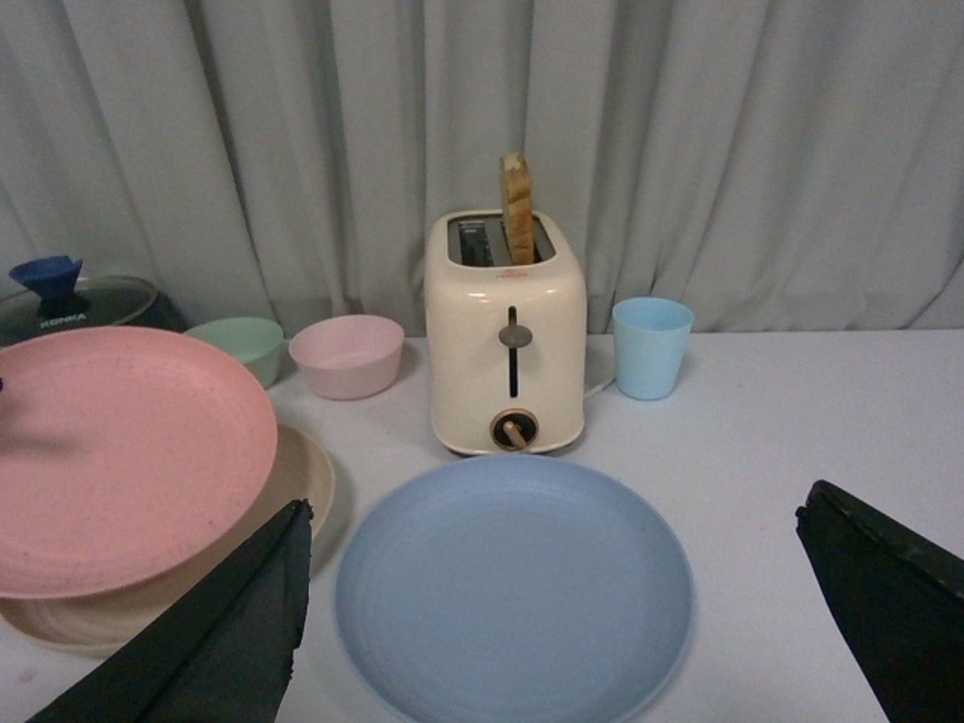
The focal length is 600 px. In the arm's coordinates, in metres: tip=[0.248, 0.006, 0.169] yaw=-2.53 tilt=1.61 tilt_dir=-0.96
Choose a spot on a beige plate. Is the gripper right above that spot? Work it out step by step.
Beige plate: at (309, 481)
Spot straight below the gripper: below the image
Error right in the image ≈ -0.156 m
Error up in the image ≈ 0.310 m
Image right, in the arm's axes = (cos(yaw), sin(yaw)) = (cos(-2.53), sin(-2.53)) = (-0.819, -0.574)
Image up, in the arm's axes = (-sin(yaw), cos(yaw)) = (0.574, -0.819)
Move = error right × image right + error up × image up = -0.156 × (-0.819, -0.574) + 0.310 × (0.574, -0.819) = (0.306, -0.164) m
New position = tip + move = (0.248, 0.006) + (0.306, -0.164) = (0.554, -0.158) m
Distance to move = √(0.306² + (-0.164)²) = 0.347 m
Lined up (within 0.02 m)? 0.347 ≥ 0.02, so no
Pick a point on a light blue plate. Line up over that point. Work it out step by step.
Light blue plate: at (512, 588)
Spot straight below the gripper: below the image
Error right in the image ≈ 0.004 m
Error up in the image ≈ 0.207 m
Image right, in the arm's axes = (cos(yaw), sin(yaw)) = (cos(-2.53), sin(-2.53)) = (-0.819, -0.574)
Image up, in the arm's axes = (-sin(yaw), cos(yaw)) = (0.574, -0.819)
Move = error right × image right + error up × image up = 0.004 × (-0.819, -0.574) + 0.207 × (0.574, -0.819) = (0.116, -0.172) m
New position = tip + move = (0.248, 0.006) + (0.116, -0.172) = (0.364, -0.166) m
Distance to move = √(0.116² + (-0.172)²) = 0.207 m
Lined up to begin with (within 0.02 m)? 0.207 ≥ 0.02, so no
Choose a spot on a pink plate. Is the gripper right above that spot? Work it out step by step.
Pink plate: at (119, 452)
Spot straight below the gripper: below the image
Error right in the image ≈ -0.269 m
Error up in the image ≈ 0.264 m
Image right, in the arm's axes = (cos(yaw), sin(yaw)) = (cos(-2.53), sin(-2.53)) = (-0.819, -0.574)
Image up, in the arm's axes = (-sin(yaw), cos(yaw)) = (0.574, -0.819)
Move = error right × image right + error up × image up = -0.269 × (-0.819, -0.574) + 0.264 × (0.574, -0.819) = (0.372, -0.062) m
New position = tip + move = (0.248, 0.006) + (0.372, -0.062) = (0.620, -0.056) m
Distance to move = √(0.372² + (-0.062)²) = 0.377 m
Lined up (within 0.02 m)? 0.377 ≥ 0.02, so no
